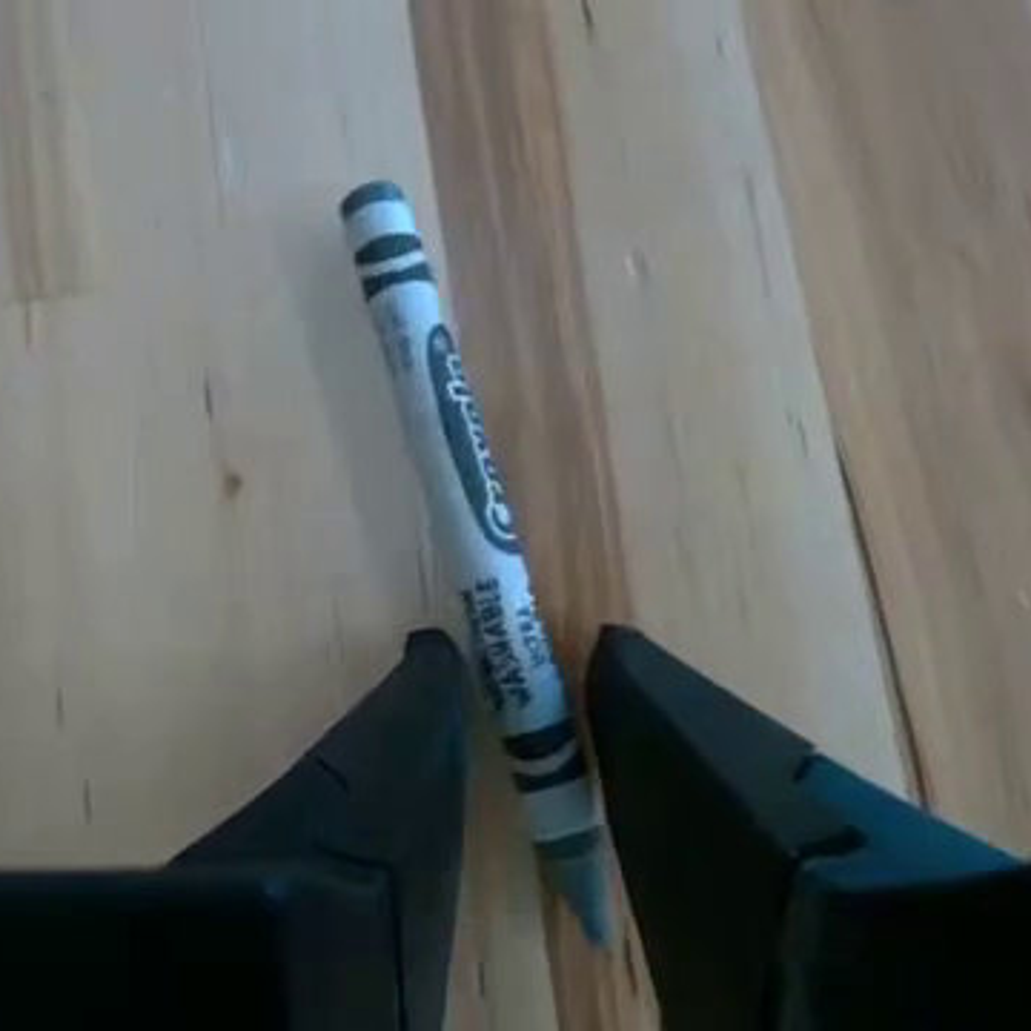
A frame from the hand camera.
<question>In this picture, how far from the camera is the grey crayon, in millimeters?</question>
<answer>106</answer>
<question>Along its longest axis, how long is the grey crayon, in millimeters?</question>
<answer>92</answer>
